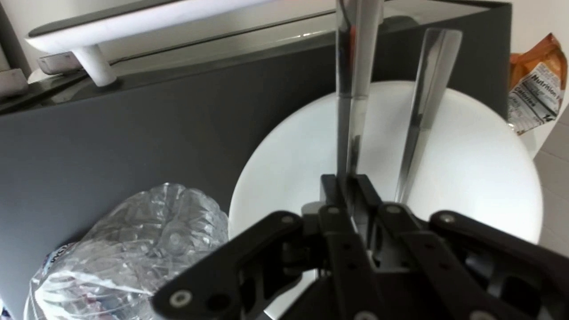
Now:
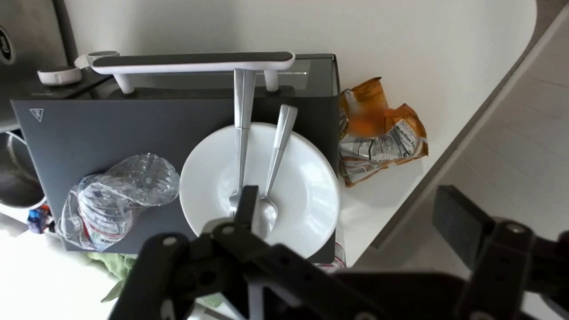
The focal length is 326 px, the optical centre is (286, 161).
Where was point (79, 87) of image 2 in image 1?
[23, 98]
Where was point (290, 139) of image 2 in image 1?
[442, 103]
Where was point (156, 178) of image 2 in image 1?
[189, 230]
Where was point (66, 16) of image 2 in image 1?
[6, 22]
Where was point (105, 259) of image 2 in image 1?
out of view
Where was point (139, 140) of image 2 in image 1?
[140, 166]
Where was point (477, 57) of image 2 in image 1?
out of view
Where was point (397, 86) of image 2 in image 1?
hidden
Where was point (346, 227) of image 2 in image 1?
hidden
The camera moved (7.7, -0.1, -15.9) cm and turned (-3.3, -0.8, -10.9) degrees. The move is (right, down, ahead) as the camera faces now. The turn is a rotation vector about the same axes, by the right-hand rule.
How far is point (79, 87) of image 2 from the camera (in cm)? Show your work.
Match in image 1: (23, 98)
Lens distortion: small
Corrected for the turn = (23, 98) rotated by (3.3, 0.8, 10.9) degrees = (44, 30)
Parallax in y = 30 - 87 = -57 px
Pixels from centre = 30 - 161 = -131 px
Depth = (focal length · move down - pixels from centre · move ahead) / parallax = (326 · (-0.1) - (-131) · (-15.9)) / (-57) = (-32.6 - 2082.9) / (-57) = -2115.5 / (-57) = 37.1 cm
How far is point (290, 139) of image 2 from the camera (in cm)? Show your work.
Match in image 1: (442, 103)
Lens distortion: small
Corrected for the turn = (442, 103) rotated by (3.3, 0.8, 10.9) degrees = (459, 115)
Parallax in x = 459 - 290 = 169 px
Pixels from centre = 459 - 286 = 173 px
Depth = (focal length · move right - pixels from centre · move ahead) / parallax = (326 · 7.7 - 173 · (-15.9)) / 169 = (2510.2 - (-2750.7)) / 169 = 5260.9 / 169 = 31.1 cm
